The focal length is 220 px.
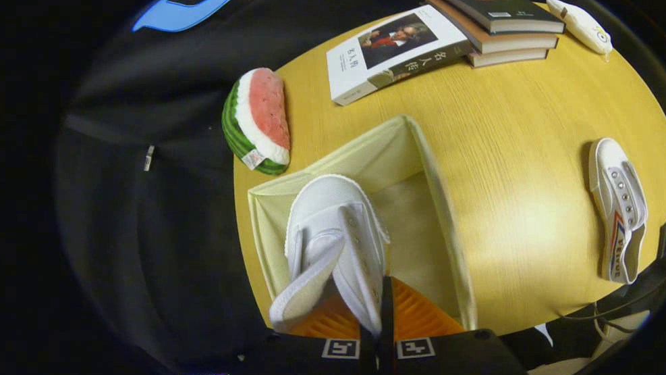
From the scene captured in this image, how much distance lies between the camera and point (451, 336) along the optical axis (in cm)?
5.4

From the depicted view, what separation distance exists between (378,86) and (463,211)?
0.277 meters

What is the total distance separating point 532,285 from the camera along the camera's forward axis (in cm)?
19.0

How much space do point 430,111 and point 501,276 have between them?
1.041 feet

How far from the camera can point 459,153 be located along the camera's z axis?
0.282m

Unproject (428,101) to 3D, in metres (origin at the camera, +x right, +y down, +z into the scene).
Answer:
(0.150, -0.165, 0.315)

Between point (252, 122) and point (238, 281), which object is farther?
point (238, 281)

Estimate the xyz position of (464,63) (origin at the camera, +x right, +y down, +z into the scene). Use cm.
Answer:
(21.4, -25.6, 28.0)

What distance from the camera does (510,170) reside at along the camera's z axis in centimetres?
23.6

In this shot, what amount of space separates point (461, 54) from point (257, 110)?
1.267 ft

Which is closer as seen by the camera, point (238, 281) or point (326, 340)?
point (326, 340)

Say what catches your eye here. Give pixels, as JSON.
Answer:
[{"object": "open box", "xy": [440, 211]}, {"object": "white shoe", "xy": [335, 238]}]

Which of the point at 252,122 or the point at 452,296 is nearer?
the point at 452,296

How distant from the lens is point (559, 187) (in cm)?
18.7

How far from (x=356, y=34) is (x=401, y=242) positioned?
56.0 cm

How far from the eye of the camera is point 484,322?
0.220 meters

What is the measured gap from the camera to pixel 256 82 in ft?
1.388

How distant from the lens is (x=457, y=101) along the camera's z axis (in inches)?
11.32
